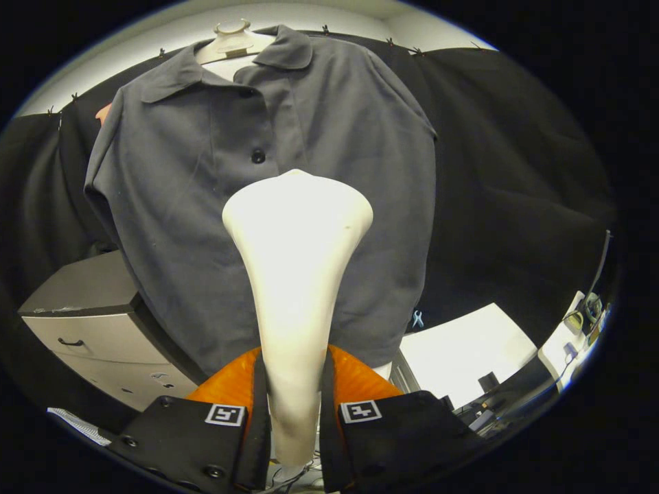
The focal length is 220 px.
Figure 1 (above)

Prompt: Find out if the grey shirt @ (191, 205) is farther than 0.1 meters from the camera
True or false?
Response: true

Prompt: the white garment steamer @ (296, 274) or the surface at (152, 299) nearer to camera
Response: white garment steamer @ (296, 274)

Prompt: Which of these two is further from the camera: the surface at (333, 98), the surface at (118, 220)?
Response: surface at (333, 98)

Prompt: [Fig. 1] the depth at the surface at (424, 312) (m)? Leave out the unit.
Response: 1.311

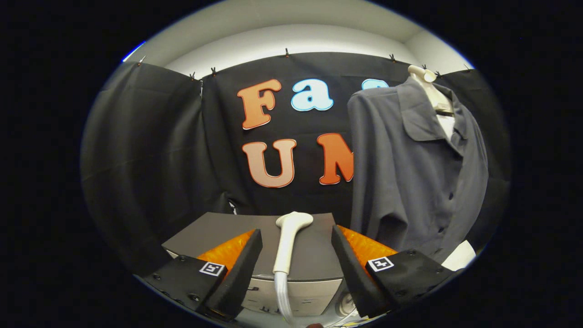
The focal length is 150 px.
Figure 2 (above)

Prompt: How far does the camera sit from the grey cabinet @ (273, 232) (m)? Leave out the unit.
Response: 0.410

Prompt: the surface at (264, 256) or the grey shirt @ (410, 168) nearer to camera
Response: grey shirt @ (410, 168)

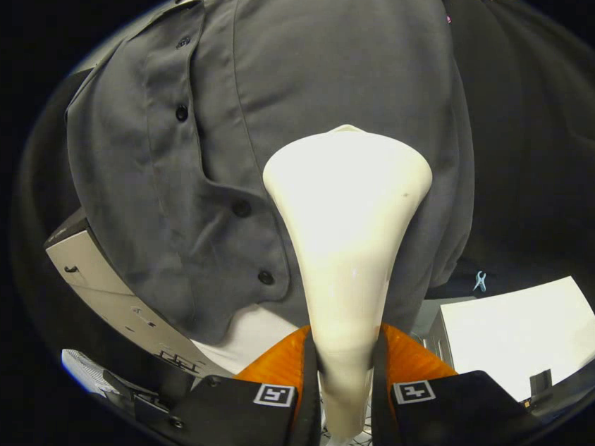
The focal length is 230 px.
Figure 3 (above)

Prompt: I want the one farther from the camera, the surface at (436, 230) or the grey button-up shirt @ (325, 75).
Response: surface at (436, 230)

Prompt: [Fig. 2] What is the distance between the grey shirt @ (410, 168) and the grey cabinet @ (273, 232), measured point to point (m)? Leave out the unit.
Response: 0.412

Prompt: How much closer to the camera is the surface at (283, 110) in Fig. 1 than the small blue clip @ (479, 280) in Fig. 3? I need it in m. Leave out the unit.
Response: 0.722

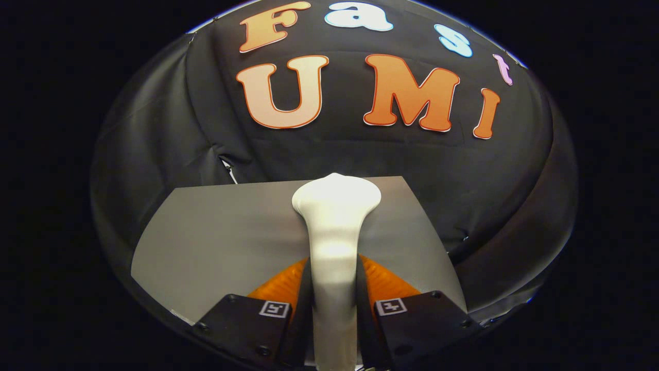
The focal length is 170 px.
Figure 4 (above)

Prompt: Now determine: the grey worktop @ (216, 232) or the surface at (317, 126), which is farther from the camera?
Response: surface at (317, 126)

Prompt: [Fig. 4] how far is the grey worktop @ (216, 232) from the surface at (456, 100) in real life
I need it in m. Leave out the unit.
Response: 0.846

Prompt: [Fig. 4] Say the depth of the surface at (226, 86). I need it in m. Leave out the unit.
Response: 0.436

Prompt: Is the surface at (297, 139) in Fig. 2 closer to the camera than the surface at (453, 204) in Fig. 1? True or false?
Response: true

